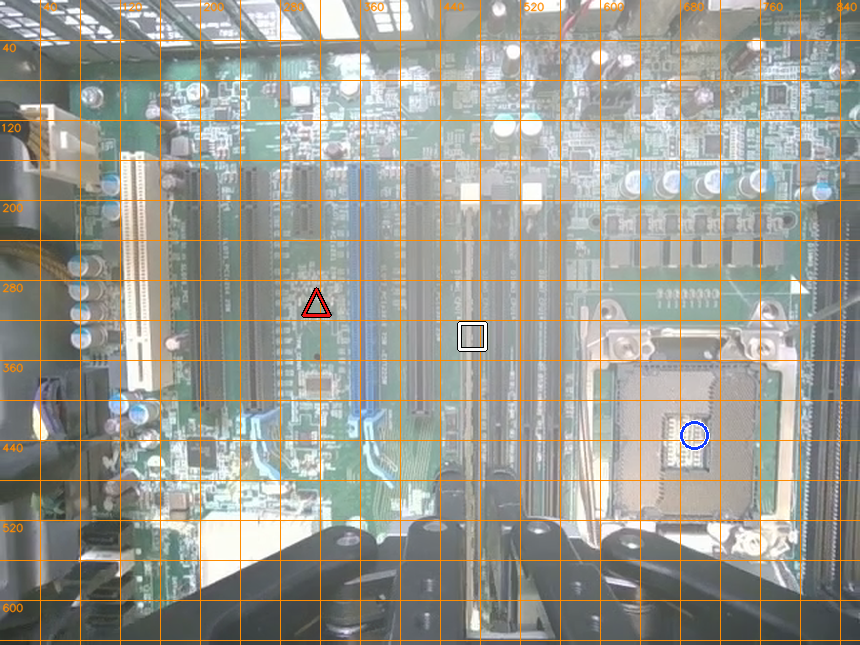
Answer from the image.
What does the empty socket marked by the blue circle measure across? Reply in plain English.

That'd be about 0.048 meters.

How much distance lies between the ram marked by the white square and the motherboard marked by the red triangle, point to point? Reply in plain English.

approx 0.060 meters

